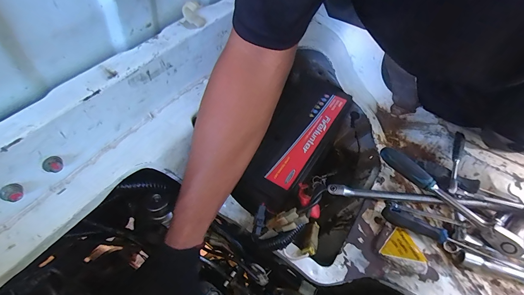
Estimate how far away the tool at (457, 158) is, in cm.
50.0
